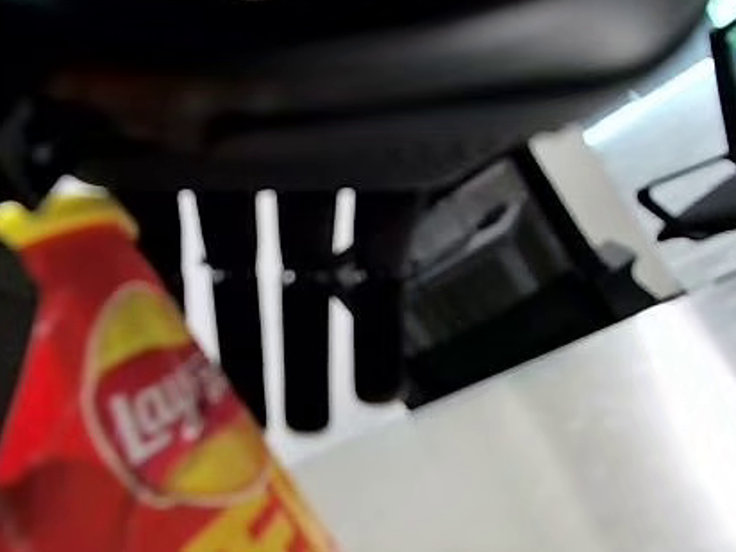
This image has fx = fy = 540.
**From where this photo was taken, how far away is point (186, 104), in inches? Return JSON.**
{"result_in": 2}

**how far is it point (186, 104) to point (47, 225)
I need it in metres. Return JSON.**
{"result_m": 0.07}

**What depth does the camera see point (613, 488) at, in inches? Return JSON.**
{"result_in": 11}

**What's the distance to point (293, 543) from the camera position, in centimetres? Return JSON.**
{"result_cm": 11}

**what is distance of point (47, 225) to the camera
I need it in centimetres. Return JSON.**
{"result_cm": 11}

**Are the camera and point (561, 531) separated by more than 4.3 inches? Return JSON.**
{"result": true}

